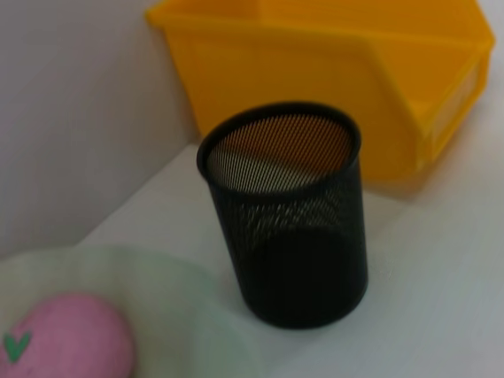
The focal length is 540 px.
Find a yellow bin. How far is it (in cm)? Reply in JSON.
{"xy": [400, 64], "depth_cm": 44.0}
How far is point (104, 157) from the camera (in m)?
0.40
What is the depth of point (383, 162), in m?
0.36
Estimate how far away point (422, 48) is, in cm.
42.3
